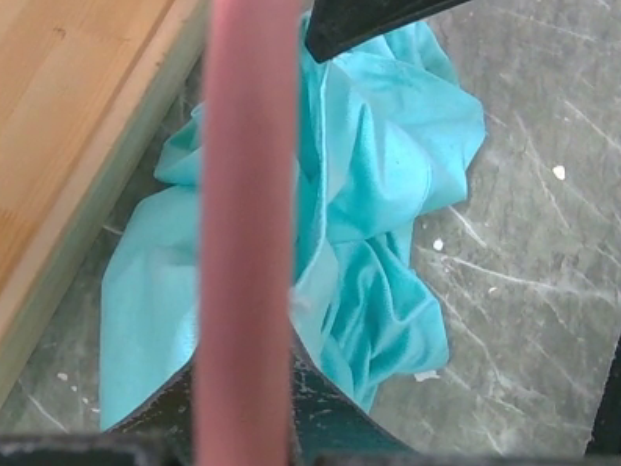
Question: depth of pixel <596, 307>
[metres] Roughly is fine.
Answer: approx. 0.43 m

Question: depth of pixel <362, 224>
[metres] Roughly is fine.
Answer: approx. 0.37 m

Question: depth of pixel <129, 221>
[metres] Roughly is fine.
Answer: approx. 0.41 m

